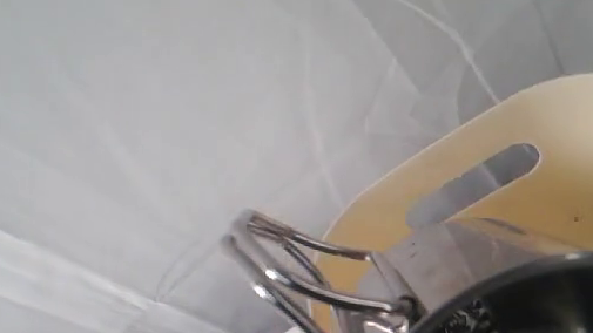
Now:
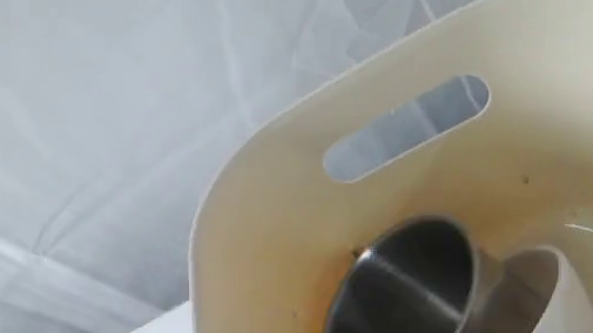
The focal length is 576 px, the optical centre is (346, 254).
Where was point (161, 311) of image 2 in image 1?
out of view
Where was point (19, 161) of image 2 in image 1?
[146, 225]
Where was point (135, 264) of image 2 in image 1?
[234, 305]
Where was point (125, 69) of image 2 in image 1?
[230, 146]
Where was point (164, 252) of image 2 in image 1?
[259, 293]
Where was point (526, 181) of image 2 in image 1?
[578, 219]
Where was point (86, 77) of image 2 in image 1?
[200, 155]
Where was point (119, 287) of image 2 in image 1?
[220, 326]
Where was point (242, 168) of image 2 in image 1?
[345, 227]
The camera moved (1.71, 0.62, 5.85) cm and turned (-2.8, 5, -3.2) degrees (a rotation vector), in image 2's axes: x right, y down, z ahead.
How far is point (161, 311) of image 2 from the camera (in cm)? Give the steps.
Match in image 1: out of view, so can't triangulate
Depth ≈ 48.8 cm
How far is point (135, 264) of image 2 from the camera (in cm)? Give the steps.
Match in image 1: (234, 305)
Lens distortion: small
Without the rotation = (234, 305) rotated by (2.8, -5, 3.2) degrees = (179, 270)
Parallax in x = 179 - 135 = 44 px
Pixels from centre = 179 - 346 = -167 px
Depth = (focal length * move right - pixels from centre * move ahead) / parallax = (576 * 1.71 - (-167) * 5.85) / 44 = (984.96 - (-976.95)) / 44 = 1961.91 / 44 = 44.6 cm
